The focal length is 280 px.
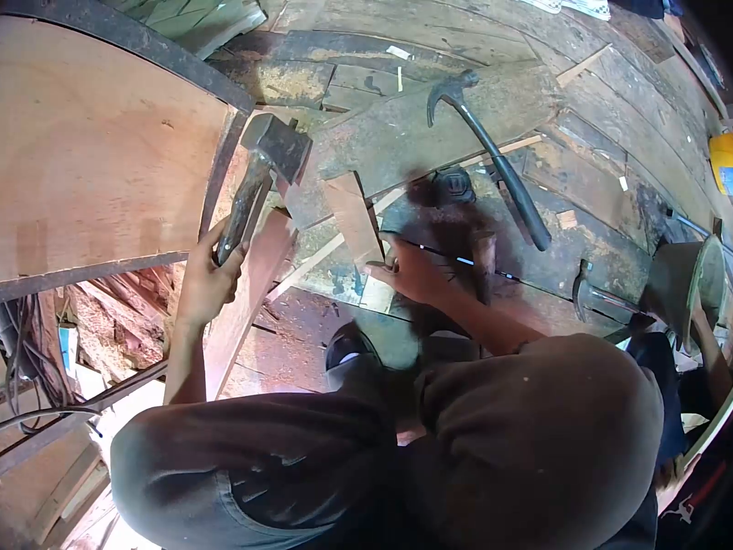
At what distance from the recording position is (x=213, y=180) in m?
0.45

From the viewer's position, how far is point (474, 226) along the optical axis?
0.49m

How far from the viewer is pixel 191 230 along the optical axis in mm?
431

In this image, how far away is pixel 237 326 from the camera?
52.6 cm

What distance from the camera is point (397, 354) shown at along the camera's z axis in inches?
21.47

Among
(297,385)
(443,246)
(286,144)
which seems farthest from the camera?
(297,385)

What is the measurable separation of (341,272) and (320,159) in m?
0.21

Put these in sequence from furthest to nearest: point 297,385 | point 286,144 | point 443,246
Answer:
point 297,385
point 443,246
point 286,144

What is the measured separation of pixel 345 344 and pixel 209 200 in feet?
1.24

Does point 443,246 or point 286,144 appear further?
point 443,246

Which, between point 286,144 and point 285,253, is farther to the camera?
point 285,253

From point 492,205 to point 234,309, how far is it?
0.54m

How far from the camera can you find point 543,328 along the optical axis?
50.9 centimetres

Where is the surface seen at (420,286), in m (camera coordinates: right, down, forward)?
(0.079, 0.016, 0.404)

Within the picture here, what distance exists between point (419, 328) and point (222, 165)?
0.49m

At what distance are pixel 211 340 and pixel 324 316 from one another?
0.848 feet

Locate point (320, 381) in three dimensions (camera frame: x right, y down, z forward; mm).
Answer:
(-96, 228, 570)

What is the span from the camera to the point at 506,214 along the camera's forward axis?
1.574ft

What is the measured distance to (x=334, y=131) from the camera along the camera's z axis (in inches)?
15.93

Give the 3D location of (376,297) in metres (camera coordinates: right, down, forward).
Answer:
(0.019, 0.042, 0.532)

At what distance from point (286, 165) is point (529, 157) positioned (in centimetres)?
45.6

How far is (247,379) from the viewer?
1.941 ft
